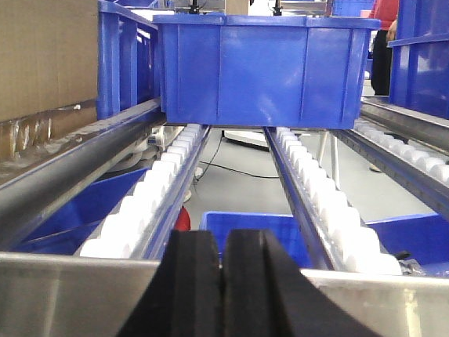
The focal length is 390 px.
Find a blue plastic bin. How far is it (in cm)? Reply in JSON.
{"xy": [290, 71], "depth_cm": 62.8}
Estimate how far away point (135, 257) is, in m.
0.251
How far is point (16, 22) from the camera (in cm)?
35.4
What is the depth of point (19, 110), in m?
0.369
